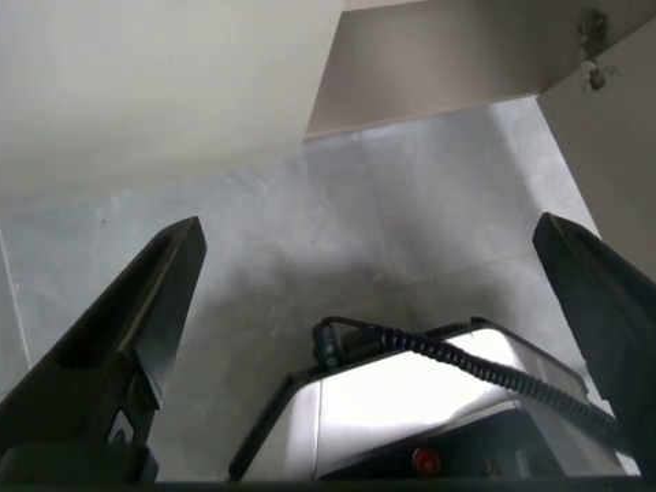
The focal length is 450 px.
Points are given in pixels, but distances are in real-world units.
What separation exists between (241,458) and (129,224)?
0.380m

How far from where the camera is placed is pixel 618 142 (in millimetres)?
557

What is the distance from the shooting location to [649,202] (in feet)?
1.796

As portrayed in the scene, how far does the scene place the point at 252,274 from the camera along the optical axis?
68.6 cm

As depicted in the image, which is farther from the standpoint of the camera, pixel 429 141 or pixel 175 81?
pixel 429 141

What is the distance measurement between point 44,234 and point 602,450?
77.7 cm

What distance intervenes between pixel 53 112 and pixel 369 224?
47.9cm

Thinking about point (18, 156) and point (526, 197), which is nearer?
point (18, 156)

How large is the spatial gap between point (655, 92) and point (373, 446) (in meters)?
0.499

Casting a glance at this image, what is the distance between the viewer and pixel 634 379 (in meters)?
0.080

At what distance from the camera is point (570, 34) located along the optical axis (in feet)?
1.874

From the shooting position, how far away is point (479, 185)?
75.6 cm

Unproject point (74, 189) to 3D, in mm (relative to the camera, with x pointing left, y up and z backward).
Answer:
(289, 65, -514)

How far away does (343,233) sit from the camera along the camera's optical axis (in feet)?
2.343

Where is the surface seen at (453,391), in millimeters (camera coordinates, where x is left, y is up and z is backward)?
(-134, -156, -471)

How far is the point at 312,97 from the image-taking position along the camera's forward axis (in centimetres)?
43.8

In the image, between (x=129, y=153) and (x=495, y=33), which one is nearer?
(x=129, y=153)

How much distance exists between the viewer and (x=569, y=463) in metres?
0.492

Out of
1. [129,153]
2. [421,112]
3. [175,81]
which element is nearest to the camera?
[175,81]

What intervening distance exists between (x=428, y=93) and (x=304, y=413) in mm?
440

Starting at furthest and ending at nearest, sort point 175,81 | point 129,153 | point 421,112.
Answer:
1. point 421,112
2. point 129,153
3. point 175,81

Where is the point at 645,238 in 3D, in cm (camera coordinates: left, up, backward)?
(-42.1, 1.0, -57.5)

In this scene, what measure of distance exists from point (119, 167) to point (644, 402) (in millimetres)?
500
